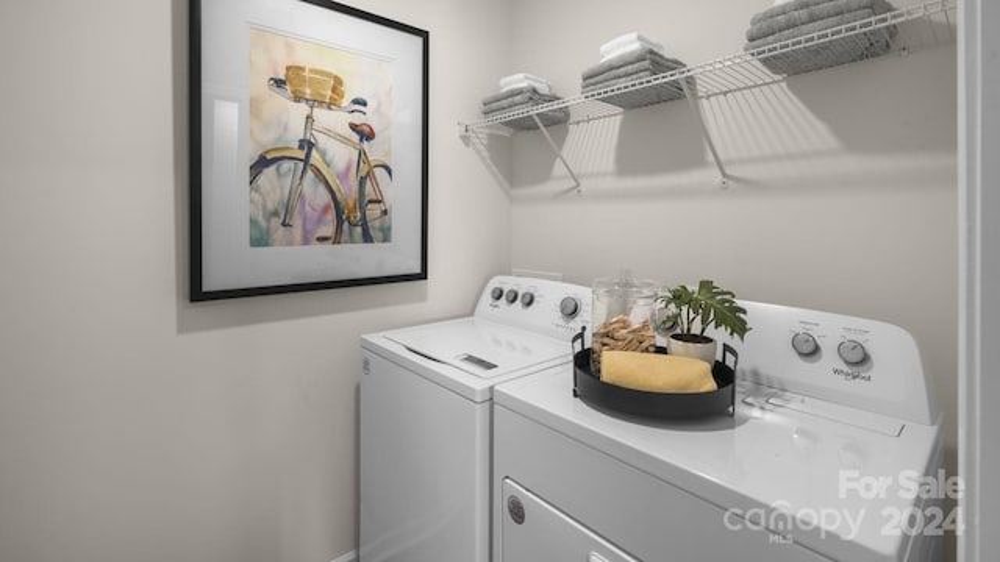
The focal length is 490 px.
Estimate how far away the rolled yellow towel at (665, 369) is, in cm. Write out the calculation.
Edges: (599, 369), (714, 378)
Actual span: about 22.0 cm
Span in the image = sqrt((714 - 599)^2 + (378 - 369)^2) = 115 px
Distance from the camera = focal length * actual span / span in the image = 490 * 22.0 / 115 = 93.7 cm
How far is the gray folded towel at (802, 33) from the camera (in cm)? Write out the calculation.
Edges: (746, 50), (875, 15)
Actual span: about 27.5 cm
Span in the image = sqrt((875 - 746)^2 + (50 - 15)^2) = 134 px
Distance from the camera = focal length * actual span / span in the image = 490 * 27.5 / 134 = 100.6 cm
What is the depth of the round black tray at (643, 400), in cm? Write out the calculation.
Edges: (572, 373), (736, 385)
Actual span: about 30.9 cm
Span in the image = sqrt((736 - 572)^2 + (385 - 373)^2) = 164 px
Distance from the camera = focal length * actual span / span in the image = 490 * 30.9 / 164 = 92.3 cm
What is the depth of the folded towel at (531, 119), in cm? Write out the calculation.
Edges: (487, 117), (569, 111)
Actual span: about 30.8 cm
Span in the image = sqrt((569 - 487)^2 + (117 - 111)^2) = 82 px
Distance from the camera = focal length * actual span / span in the image = 490 * 30.8 / 82 = 184.0 cm
